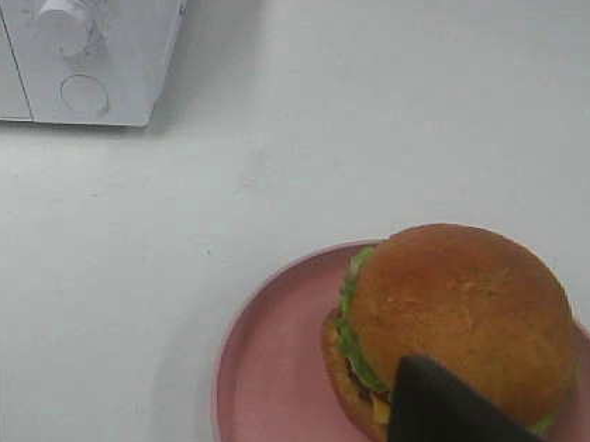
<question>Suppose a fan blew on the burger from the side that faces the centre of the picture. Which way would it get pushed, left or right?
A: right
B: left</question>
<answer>A</answer>
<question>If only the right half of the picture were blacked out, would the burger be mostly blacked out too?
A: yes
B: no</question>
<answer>A</answer>
